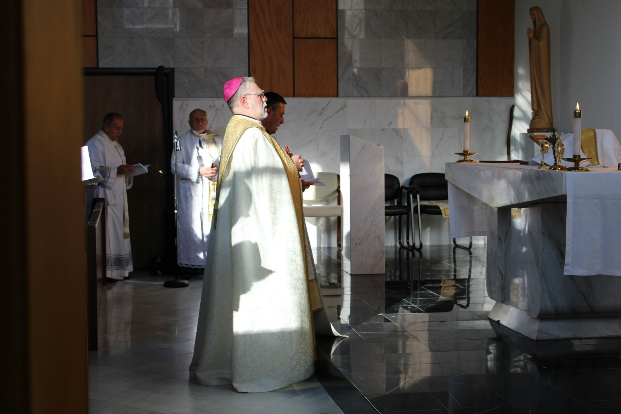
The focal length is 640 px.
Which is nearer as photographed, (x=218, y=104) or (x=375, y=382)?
(x=375, y=382)

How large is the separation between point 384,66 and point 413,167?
1531 mm

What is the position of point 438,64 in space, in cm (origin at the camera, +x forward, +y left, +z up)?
(941, -188, 210)

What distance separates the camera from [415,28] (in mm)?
9336

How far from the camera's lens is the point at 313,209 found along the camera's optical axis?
814 cm

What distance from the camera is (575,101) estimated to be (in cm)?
769

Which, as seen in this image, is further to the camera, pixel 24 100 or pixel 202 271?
pixel 202 271

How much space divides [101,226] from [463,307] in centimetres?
360

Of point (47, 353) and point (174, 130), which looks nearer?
point (47, 353)

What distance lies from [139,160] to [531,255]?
5.93 m

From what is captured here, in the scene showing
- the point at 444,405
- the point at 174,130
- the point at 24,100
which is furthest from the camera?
the point at 174,130

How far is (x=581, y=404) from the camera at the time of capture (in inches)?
110

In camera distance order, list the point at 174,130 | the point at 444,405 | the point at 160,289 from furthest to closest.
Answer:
1. the point at 174,130
2. the point at 160,289
3. the point at 444,405

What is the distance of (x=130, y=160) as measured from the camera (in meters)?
8.50

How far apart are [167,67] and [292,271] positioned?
6213 mm

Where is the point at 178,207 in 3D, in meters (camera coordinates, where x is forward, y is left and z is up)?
(7.39, 1.52, -0.01)

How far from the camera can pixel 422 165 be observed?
9375 millimetres

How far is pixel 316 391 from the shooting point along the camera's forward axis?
11.6 feet

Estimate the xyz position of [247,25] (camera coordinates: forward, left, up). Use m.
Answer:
(9.06, 0.90, 2.57)

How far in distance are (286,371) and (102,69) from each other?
6.45m

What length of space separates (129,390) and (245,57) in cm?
636

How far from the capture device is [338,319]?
4555 millimetres

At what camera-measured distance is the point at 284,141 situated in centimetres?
914
